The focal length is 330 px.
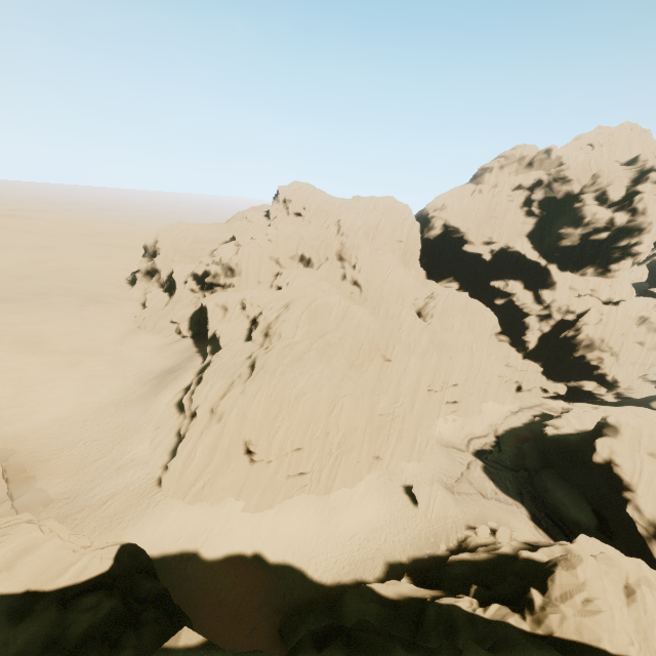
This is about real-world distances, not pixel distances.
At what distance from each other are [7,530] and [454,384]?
147 ft

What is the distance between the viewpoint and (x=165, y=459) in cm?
2964

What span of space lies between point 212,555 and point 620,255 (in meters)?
65.3

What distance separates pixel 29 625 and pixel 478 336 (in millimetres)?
56332

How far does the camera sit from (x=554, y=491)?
34.3 m

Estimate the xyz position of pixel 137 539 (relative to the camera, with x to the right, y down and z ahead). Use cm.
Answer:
(-1390, 1548, 2398)

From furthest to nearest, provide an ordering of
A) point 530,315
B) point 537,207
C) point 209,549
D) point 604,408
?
1. point 537,207
2. point 530,315
3. point 604,408
4. point 209,549

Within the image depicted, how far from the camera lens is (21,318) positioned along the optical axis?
4662cm

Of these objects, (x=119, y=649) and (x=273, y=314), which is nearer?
(x=119, y=649)

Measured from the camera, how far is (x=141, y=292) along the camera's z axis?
71.1 metres

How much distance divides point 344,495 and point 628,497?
2473 centimetres

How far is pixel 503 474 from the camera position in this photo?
38156mm

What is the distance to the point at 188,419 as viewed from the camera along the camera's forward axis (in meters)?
32.5

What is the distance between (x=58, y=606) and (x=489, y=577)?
23267 mm

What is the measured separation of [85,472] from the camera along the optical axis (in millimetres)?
28594

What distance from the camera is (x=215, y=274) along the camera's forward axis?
55.0 m

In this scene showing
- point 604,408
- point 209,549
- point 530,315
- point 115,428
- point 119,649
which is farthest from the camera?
point 530,315

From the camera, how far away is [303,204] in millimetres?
62125

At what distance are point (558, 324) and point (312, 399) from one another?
4523 cm

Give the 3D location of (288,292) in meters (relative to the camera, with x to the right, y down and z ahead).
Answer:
(-5.64, -5.05, 46.84)

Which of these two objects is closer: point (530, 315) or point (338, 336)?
point (338, 336)

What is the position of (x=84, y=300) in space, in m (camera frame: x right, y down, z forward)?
(-46.50, -5.19, 62.66)

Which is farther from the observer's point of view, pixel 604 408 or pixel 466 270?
pixel 466 270
